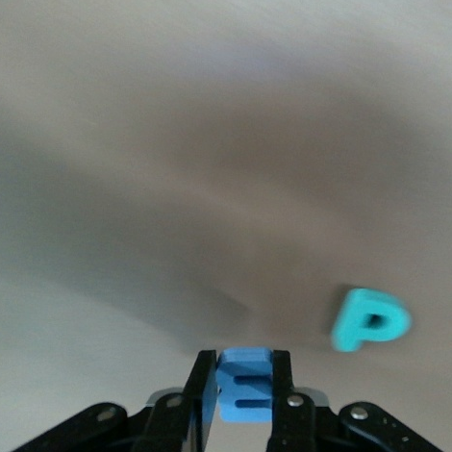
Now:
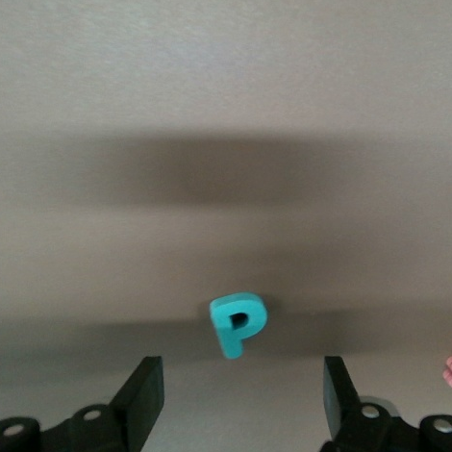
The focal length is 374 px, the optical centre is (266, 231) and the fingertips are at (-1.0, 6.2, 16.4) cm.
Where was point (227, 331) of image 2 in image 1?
[355, 325]
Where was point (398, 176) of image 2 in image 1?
out of view
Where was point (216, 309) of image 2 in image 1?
[359, 299]
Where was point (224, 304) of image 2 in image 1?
[370, 299]
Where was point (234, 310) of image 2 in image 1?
[377, 310]
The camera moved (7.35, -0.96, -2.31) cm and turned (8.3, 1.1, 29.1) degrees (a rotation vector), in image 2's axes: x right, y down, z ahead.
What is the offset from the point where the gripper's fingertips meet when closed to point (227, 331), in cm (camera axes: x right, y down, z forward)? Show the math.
Same point in image 1: (355, 325)
Lens distortion: small
Corrected for the turn = (355, 325) rotated by (-8.3, -1.1, -29.1) degrees = (400, 326)
Parallax in x = 400 - 227 = 173 px
Pixels from centre = 400 - 266 = 134 px
Depth = (focal length * move right - pixels from centre * move ahead) / parallax = (374 * 7.35 - 134 * (-2.31)) / 173 = (2748.9 - (-309.54)) / 173 = 3058.44 / 173 = 17.7 cm
Right of the camera = (x - centre x) * depth / focal length = (227 - 266) * 17.7 / 374 = -1.8 cm
Down from the camera = (y - centre y) * depth / focal length = (331 - 231) * 17.7 / 374 = 4.7 cm
Offset = (right, down, depth) - fingertips = (-1.8, 4.7, 17.7) - (-1.0, 6.2, 16.4) = (-0.8, -1.5, 1.3) cm
Between the fingers? maybe
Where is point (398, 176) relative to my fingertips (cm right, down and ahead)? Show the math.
Same point in image 1: out of view, so can't triangulate
Depth by eye: about 17.5 cm
Right of the camera = (x - centre x) * depth / focal length = (398 - 266) * 17.5 / 374 = 6.2 cm
Down from the camera = (y - centre y) * depth / focal length = (176 - 231) * 17.5 / 374 = -2.6 cm
Offset = (right, down, depth) - fingertips = (6.2, -2.6, 17.5) - (-1.0, 6.2, 16.4) = (7.2, -8.8, 1.1) cm
Between the fingers? no
